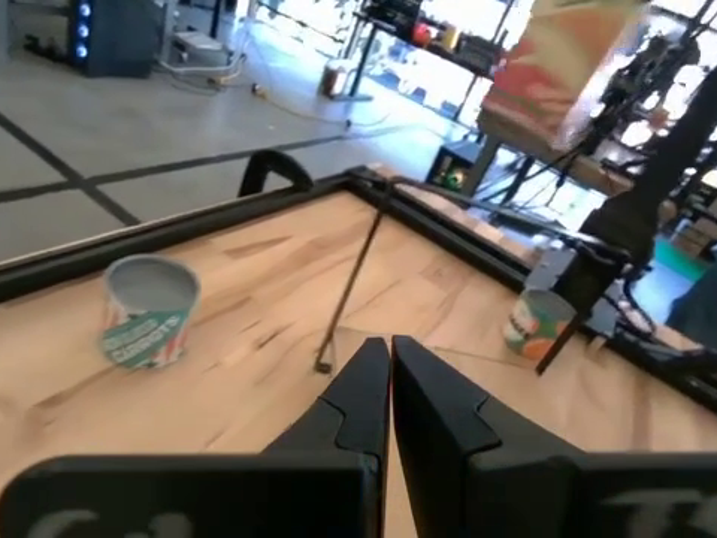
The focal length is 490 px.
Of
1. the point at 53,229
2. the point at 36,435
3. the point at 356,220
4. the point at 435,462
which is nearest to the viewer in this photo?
the point at 435,462

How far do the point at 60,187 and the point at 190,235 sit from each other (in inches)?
73.43

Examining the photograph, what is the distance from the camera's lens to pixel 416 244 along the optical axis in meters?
0.686

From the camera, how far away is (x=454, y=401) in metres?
0.073

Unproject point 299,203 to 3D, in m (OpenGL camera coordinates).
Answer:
(-0.081, 0.088, -0.655)

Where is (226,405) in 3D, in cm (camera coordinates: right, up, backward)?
(-9.6, -9.9, -34.7)

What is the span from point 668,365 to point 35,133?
266.3 centimetres

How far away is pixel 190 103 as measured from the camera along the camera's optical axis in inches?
129.74

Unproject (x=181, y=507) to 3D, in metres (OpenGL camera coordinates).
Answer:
(-0.013, -0.018, -0.035)

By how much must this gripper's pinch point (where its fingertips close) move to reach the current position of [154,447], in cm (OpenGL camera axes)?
(-13.7, -9.3, -19.2)

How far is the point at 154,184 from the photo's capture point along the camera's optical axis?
226.8cm

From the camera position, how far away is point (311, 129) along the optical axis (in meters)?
3.724

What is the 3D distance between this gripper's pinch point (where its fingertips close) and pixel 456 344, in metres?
0.427

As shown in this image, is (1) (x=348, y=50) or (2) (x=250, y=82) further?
(1) (x=348, y=50)

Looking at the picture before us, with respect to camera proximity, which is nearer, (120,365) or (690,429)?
(120,365)

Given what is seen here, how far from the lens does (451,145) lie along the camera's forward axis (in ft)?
9.231

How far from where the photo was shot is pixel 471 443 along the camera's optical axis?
0.061 m

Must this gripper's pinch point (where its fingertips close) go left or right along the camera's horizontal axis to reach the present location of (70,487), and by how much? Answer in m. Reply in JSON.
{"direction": "left", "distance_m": 0.028}

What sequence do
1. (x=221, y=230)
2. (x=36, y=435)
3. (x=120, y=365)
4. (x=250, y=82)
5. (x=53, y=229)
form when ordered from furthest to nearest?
1. (x=250, y=82)
2. (x=53, y=229)
3. (x=221, y=230)
4. (x=120, y=365)
5. (x=36, y=435)

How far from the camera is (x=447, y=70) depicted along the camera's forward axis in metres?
4.466

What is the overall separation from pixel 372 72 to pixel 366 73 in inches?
2.48

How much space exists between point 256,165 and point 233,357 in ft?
1.166

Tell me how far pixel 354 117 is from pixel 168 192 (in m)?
2.558

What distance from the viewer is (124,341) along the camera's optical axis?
331mm

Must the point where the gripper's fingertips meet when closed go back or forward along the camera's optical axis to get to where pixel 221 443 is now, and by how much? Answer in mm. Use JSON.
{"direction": "forward", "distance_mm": 212}

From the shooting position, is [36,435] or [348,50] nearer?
[36,435]

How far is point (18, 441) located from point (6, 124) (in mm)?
2573
